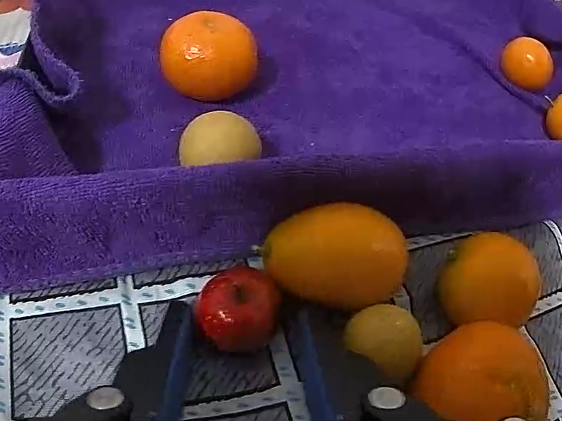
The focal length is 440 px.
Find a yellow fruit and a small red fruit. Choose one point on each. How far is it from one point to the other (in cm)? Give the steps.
Yellow fruit: pixel (220, 138), depth ≈ 13.7 cm
Small red fruit: pixel (239, 307), depth ≈ 11.1 cm
Gap in the image plane ≈ 4.8 cm
Depth gap = 13.7 − 11.1 = 2.6 cm
Straight-line distance = √(gap in the image plane² + depth gap²) = √(4.8² + 2.6²) = 5.5 cm
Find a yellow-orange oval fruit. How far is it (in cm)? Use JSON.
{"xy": [336, 254], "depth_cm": 11.3}
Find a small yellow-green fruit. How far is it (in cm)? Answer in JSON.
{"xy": [384, 339], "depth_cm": 10.4}
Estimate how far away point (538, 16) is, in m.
0.245
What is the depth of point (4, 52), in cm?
21.0
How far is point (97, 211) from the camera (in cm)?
11.3
